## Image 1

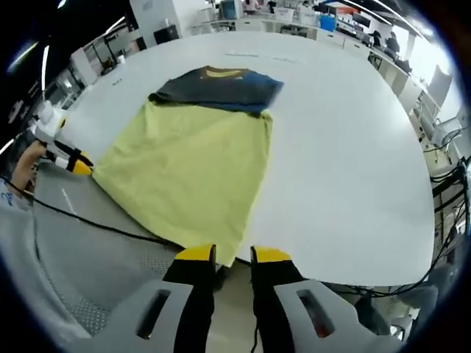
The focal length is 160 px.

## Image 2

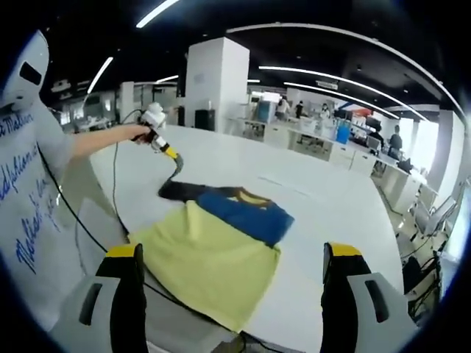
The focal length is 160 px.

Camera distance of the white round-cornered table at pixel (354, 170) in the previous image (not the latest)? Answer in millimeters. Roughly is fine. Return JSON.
{"result_mm": 190}

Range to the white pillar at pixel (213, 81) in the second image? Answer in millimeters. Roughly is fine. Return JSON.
{"result_mm": 2672}

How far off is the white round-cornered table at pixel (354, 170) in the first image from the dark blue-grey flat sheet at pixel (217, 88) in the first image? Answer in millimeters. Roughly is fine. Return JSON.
{"result_mm": 324}

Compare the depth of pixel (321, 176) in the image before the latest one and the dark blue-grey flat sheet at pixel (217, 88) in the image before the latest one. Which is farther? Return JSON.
{"result": "dark blue-grey flat sheet at pixel (217, 88) in the image before the latest one"}

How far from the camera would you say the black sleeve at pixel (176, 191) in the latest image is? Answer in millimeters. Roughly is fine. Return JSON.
{"result_mm": 561}

